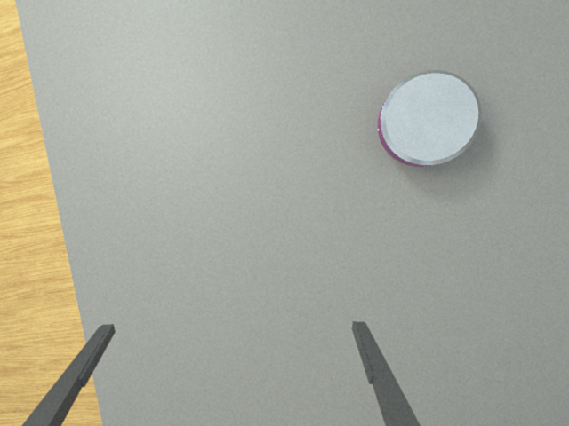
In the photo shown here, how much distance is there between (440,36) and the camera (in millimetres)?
334

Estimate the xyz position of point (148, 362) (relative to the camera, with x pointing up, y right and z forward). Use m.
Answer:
(-0.190, -0.174, 0.414)

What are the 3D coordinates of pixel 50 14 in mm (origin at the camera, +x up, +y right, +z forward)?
(243, -289, 394)

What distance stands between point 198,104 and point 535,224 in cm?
36.6

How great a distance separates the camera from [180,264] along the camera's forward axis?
39.5 cm

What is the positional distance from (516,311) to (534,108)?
0.20 m

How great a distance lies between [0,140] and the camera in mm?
1135

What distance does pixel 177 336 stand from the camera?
1.326 feet

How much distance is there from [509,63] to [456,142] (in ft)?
0.33

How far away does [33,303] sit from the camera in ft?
3.84

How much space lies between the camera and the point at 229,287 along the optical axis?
1.275 feet

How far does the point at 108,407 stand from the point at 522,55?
616 mm

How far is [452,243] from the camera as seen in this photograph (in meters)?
0.35

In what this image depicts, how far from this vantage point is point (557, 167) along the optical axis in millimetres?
329

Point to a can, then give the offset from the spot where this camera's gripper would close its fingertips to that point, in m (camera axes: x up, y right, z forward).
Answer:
[429,118], offset (0.134, 0.152, 0.164)
